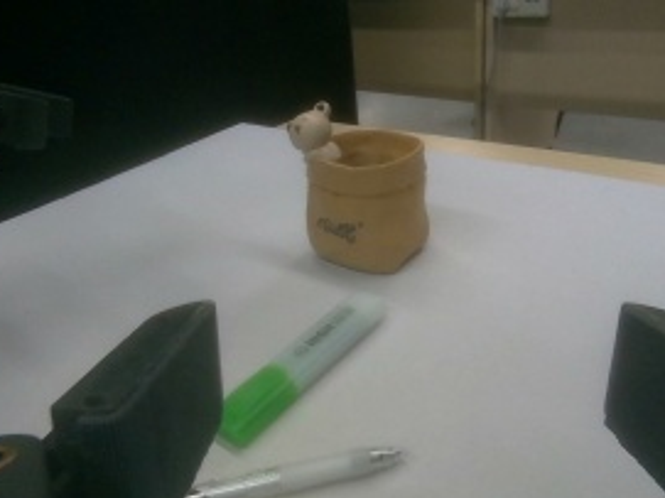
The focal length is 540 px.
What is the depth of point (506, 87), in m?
1.710
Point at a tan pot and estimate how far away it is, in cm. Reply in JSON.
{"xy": [366, 212], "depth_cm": 33.6}
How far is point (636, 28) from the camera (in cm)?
142.5
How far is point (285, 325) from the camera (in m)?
0.325
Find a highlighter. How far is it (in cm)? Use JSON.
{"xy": [258, 401], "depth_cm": 25.4}
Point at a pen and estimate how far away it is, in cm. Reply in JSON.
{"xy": [276, 482], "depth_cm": 22.2}
